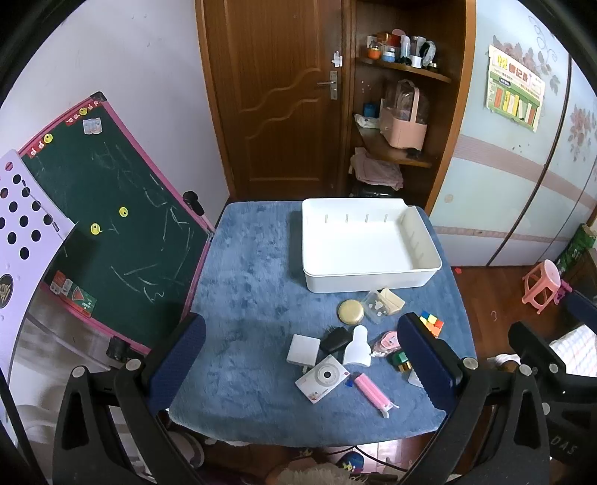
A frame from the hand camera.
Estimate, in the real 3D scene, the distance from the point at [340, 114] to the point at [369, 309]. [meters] Best guess: 1.221 meters.
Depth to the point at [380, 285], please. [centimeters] Looks like 47.5 centimeters.
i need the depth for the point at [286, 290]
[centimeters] Roughly 51.0 centimeters from the viewpoint.
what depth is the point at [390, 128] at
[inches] About 34.8 inches from the camera.
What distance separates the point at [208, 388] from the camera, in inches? Looks like 14.2 inches.
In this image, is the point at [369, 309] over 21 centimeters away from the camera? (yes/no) Yes
